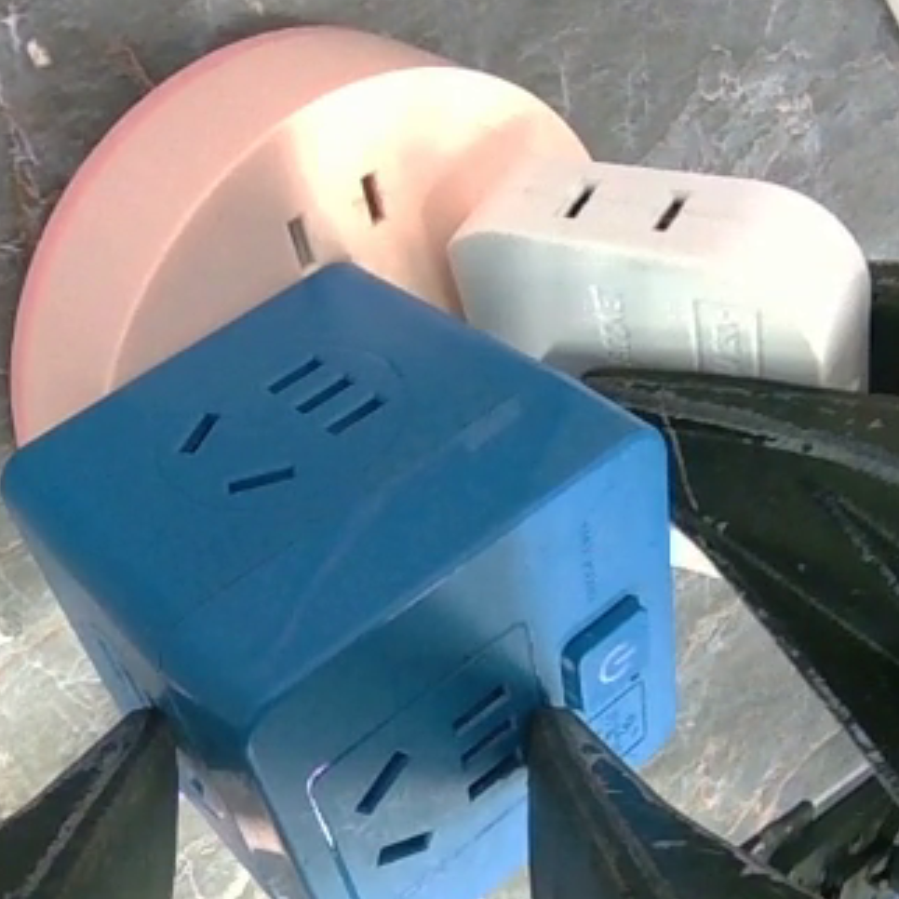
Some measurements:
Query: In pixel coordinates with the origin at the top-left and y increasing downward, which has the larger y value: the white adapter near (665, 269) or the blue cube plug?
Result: the blue cube plug
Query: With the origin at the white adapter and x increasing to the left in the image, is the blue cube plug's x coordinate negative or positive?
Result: positive
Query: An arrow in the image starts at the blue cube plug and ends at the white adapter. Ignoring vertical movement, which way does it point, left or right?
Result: right
